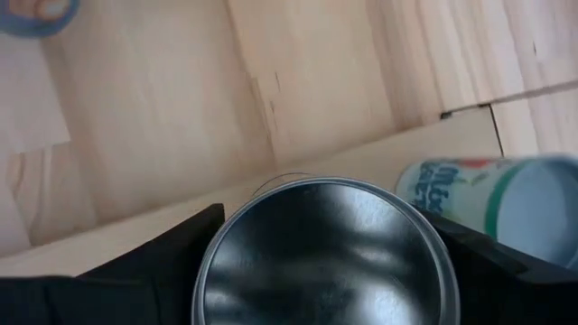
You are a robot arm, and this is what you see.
**Question:** Looking from the camera, how much further away is point 547,74 than point 77,272 (centimetres)?
**Answer:** 12.1

**Question:** Find the real distance, not the image one, between point 358,125 and point 219,222. [centimetres]
**Answer:** 18.4

**Question:** From this vantage point, how far off is point 288,244 (centimetres)?
**Answer:** 7.8

